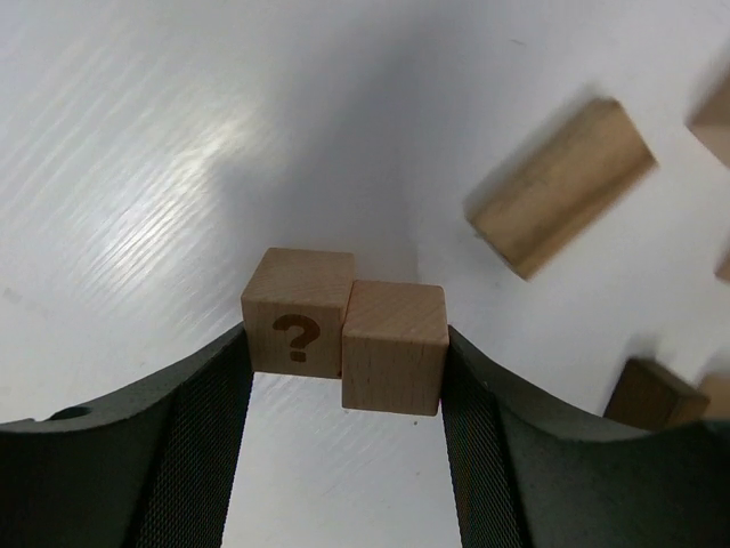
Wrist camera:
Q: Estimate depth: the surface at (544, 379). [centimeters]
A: Around 19.1 cm.
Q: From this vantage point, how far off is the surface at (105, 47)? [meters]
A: Depth: 0.130 m.
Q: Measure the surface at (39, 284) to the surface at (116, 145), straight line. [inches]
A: approx 2.2 in
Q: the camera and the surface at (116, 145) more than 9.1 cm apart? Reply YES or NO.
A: YES
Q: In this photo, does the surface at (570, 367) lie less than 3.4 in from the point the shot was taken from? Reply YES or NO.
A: NO
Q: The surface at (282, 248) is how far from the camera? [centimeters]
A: The surface at (282, 248) sits about 15.2 cm away.
